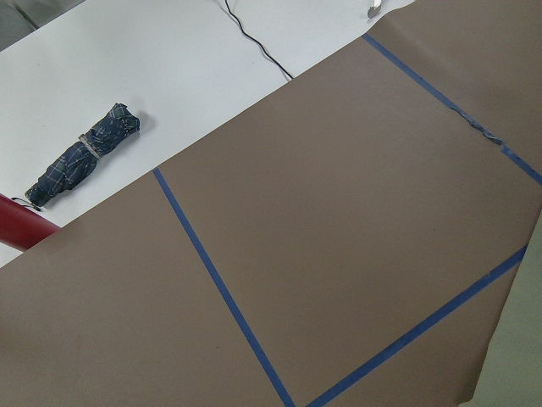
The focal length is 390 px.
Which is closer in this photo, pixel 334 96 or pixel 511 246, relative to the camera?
pixel 511 246

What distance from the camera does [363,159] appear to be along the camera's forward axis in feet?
1.793

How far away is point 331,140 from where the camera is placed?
57.0 centimetres

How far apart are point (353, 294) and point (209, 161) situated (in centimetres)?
28.7

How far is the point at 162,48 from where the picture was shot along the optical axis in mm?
883

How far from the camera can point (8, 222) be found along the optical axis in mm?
583

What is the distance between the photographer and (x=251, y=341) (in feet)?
1.546

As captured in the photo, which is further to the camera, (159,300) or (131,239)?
(131,239)

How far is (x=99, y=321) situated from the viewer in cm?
52.0

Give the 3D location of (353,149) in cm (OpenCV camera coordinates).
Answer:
(11.6, -7.9, 55.6)

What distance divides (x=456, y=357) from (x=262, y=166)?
13.43 inches

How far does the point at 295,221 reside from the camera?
1.727ft

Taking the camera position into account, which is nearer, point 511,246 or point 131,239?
point 511,246

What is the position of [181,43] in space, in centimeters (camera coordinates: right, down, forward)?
(-20.0, -36.1, 87.7)

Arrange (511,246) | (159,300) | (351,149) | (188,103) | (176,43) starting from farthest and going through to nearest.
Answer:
(176,43) > (188,103) > (351,149) > (159,300) > (511,246)

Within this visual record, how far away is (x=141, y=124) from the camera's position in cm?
79.6

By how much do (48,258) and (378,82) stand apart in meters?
0.556

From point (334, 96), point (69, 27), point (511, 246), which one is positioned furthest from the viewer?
point (69, 27)

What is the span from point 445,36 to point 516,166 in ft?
0.801

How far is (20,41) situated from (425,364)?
3.785 feet

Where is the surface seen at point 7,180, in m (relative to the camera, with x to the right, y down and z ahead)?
(-0.539, -0.052, 0.800)

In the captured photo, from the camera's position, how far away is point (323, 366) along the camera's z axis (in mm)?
444

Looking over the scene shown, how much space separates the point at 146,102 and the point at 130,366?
1.770ft
